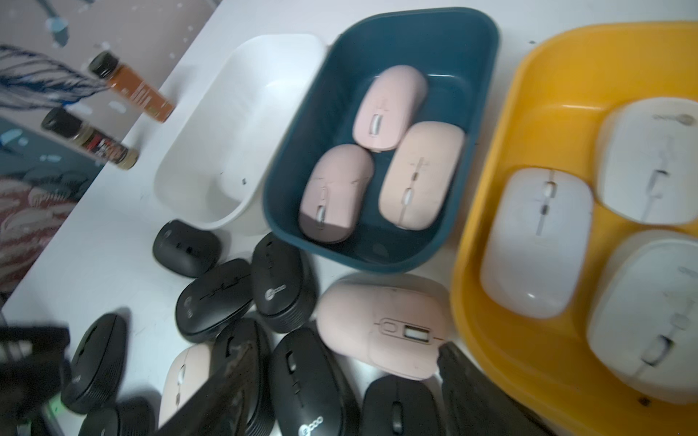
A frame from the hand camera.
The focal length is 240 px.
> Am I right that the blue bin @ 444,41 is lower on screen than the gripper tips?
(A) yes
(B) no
B
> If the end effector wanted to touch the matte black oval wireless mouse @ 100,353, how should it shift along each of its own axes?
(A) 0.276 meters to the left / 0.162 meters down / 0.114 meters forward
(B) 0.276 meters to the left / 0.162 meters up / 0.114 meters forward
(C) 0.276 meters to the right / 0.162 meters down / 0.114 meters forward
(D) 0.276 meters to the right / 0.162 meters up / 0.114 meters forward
A
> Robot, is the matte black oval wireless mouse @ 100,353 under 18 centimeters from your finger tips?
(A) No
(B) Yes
A
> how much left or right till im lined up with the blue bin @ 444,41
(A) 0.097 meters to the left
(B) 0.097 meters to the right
B
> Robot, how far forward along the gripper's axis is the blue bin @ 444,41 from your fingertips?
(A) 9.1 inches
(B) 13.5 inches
A
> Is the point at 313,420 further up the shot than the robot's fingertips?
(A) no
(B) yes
A
